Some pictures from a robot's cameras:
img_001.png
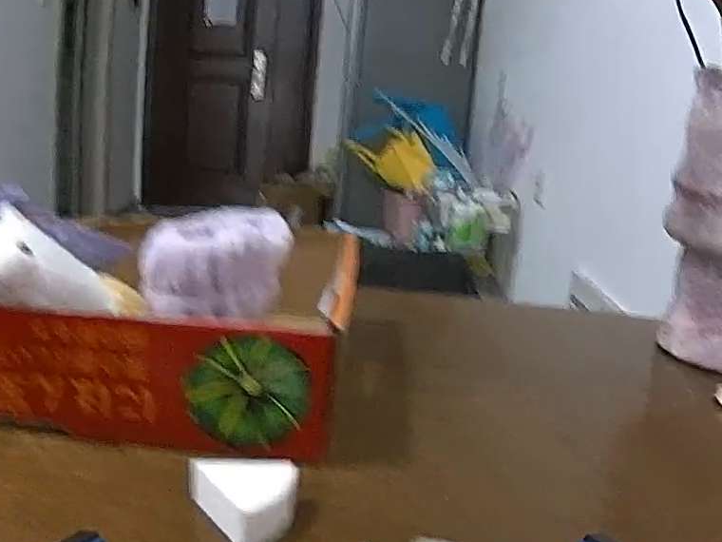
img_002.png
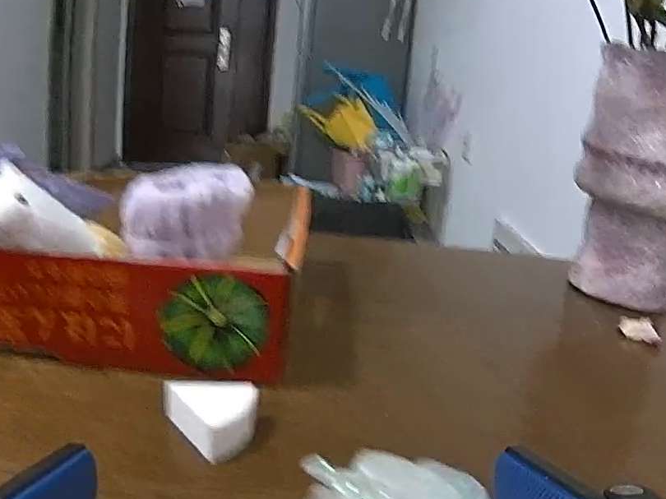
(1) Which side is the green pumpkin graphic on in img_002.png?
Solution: Left.
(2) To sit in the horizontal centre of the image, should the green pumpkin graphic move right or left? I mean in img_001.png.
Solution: Right.
